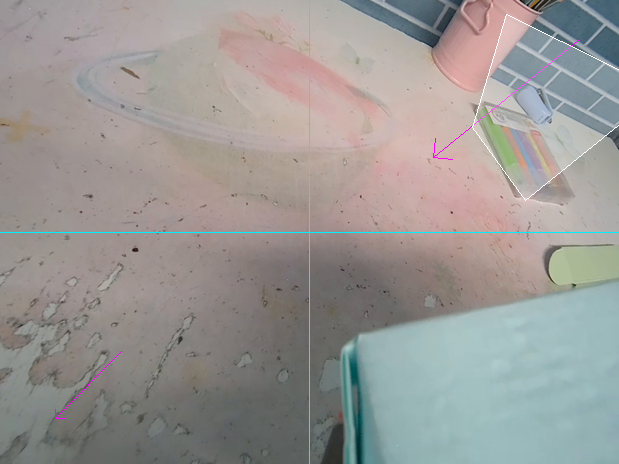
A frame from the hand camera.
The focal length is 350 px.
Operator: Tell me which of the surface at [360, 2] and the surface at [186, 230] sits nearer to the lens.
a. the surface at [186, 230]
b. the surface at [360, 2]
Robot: a.
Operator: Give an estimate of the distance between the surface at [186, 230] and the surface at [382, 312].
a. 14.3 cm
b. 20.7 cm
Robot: a.
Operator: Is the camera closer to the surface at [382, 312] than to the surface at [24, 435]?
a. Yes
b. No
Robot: b.
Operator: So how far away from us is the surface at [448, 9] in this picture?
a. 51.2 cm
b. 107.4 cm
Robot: a.
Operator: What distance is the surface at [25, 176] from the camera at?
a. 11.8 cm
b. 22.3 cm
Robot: b.
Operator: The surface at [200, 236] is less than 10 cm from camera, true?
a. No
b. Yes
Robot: a.
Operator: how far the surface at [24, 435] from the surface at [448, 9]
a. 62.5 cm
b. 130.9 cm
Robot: a.
